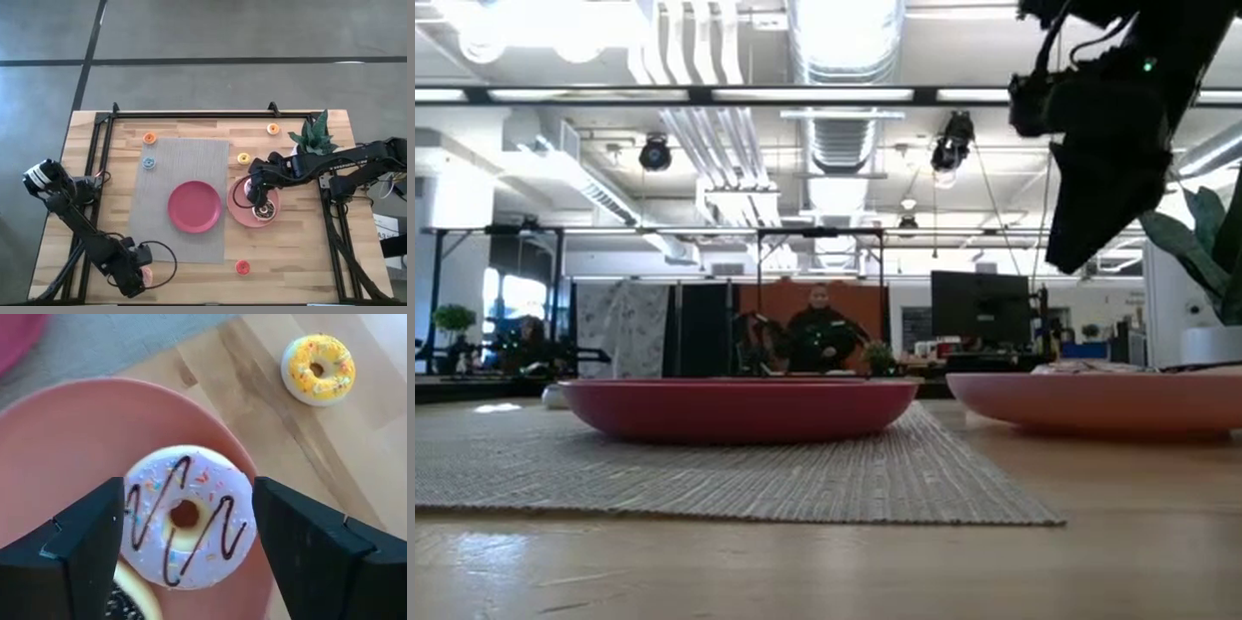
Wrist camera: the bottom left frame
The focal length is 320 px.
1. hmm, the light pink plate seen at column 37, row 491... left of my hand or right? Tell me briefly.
From what I can see, left.
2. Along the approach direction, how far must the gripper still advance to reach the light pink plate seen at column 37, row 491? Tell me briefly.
3.1 inches along the approach axis.
